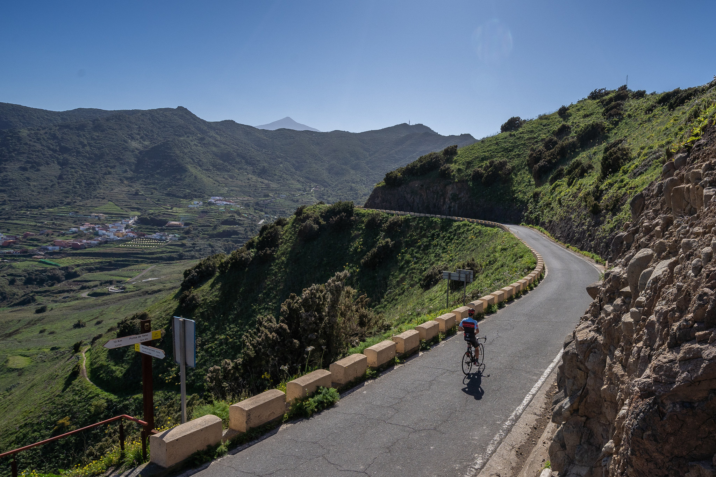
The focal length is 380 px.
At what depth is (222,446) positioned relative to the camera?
5.75m

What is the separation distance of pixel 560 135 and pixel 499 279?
40.7m

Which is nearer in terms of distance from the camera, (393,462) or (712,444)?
(712,444)

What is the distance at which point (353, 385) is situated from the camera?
8.19 metres

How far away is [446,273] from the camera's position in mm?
14586

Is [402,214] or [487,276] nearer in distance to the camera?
[487,276]

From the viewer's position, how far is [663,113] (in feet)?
122

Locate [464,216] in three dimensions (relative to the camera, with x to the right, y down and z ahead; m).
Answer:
(12.55, -2.65, 45.25)

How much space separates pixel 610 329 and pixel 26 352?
67.0 meters

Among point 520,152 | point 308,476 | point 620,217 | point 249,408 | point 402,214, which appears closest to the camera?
point 308,476

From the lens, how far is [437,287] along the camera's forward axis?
80.4 feet

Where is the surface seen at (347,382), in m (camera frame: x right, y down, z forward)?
(-0.22, 3.07, 8.15)

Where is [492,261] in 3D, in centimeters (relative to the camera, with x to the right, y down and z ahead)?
(886, 154, 2522)

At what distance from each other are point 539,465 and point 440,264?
25.1 meters

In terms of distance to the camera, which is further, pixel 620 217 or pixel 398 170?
pixel 398 170

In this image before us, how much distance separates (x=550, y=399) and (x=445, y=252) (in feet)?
84.1

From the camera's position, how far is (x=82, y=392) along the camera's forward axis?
2653 cm

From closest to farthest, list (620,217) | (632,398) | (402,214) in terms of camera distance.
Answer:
(632,398), (620,217), (402,214)

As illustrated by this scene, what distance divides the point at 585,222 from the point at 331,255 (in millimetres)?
22772

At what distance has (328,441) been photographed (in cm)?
608

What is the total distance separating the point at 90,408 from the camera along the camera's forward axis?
81.7 ft

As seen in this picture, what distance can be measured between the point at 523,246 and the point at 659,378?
80.8 ft

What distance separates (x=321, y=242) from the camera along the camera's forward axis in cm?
4197
